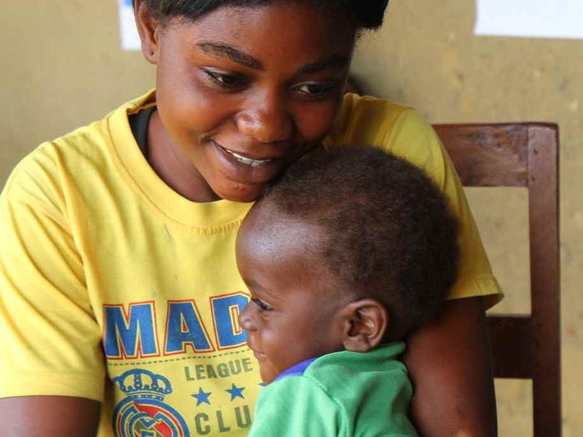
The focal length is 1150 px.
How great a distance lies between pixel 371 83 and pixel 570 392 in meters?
0.93

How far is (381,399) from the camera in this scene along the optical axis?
1373mm

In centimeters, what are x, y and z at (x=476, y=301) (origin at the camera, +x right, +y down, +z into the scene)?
(25, 11, 153)

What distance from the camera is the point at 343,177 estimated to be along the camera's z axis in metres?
1.44

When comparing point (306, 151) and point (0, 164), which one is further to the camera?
point (0, 164)

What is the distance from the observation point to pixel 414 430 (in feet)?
4.66

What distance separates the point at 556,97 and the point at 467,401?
1312 millimetres

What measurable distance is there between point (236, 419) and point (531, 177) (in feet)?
2.13

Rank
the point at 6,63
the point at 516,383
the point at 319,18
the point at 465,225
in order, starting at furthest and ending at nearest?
the point at 6,63 > the point at 516,383 > the point at 465,225 > the point at 319,18

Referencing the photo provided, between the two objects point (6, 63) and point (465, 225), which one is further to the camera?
point (6, 63)

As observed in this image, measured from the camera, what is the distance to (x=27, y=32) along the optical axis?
4.16 meters

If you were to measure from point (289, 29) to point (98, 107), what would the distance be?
2672 millimetres

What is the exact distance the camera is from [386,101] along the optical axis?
168cm

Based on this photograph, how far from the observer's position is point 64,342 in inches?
55.9

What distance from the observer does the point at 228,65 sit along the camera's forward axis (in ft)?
4.39

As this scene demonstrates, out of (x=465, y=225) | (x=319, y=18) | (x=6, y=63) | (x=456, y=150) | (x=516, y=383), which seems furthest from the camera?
(x=6, y=63)

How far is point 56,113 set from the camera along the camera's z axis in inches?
162

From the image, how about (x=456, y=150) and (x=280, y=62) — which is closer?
(x=280, y=62)

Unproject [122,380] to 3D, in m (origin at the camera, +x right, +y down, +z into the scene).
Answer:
(-0.22, 0.21, 1.49)

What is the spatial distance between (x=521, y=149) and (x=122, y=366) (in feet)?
2.50

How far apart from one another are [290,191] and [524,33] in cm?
133

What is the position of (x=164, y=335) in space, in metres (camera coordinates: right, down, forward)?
(-0.16, 0.15, 1.50)

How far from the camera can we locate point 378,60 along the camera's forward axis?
2976 millimetres
